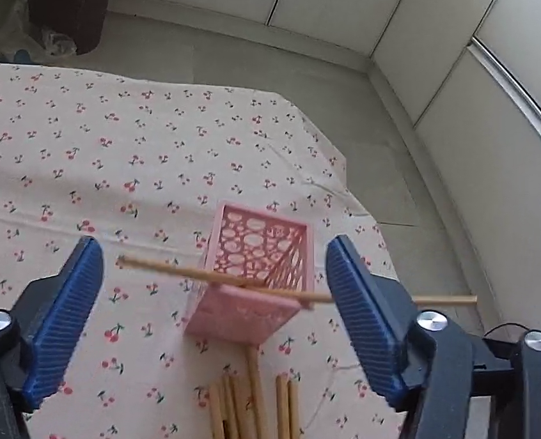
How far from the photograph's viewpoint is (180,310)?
336 millimetres

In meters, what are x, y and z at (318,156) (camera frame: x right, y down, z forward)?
(0.065, -0.082, 0.522)

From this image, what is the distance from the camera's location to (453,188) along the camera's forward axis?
3.062 feet

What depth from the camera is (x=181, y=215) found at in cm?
38.9

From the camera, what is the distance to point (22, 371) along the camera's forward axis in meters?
0.062

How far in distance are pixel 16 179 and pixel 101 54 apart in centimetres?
72.8

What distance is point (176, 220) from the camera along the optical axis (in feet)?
1.265

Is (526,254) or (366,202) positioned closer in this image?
(526,254)

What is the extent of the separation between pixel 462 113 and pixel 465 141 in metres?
0.074

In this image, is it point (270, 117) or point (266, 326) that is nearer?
point (266, 326)

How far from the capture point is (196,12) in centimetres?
108.2

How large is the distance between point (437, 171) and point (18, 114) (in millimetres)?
965

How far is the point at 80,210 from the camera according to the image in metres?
0.349

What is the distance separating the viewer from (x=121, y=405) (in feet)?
0.875

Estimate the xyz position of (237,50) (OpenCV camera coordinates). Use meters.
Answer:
(-0.097, -0.528, 1.159)

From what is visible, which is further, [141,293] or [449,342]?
[141,293]

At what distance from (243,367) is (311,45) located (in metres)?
1.174
